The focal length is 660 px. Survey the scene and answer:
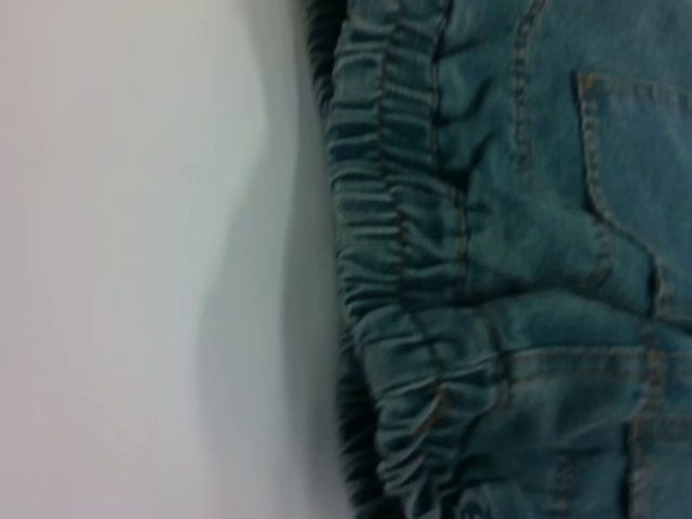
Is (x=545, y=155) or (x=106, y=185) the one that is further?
(x=545, y=155)

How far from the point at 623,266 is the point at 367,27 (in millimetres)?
139

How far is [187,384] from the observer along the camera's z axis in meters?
0.182

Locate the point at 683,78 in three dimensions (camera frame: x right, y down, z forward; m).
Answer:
(0.169, -0.090, 0.325)

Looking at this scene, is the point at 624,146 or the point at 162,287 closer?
the point at 162,287

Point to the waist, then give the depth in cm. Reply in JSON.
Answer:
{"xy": [377, 270], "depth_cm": 21.3}

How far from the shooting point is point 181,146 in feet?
0.627

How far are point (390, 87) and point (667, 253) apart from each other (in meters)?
0.160

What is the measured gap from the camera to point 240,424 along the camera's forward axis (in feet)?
0.619

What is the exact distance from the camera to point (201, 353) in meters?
0.186

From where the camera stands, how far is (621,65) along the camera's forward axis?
11.73 inches

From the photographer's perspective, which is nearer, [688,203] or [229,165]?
[229,165]

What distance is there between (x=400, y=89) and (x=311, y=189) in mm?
44

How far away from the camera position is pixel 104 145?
0.180 meters

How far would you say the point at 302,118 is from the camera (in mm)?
214

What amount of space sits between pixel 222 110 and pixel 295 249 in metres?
0.047

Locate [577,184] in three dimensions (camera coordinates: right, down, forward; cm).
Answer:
(9.9, -3.2, 27.3)

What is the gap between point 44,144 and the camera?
0.172m
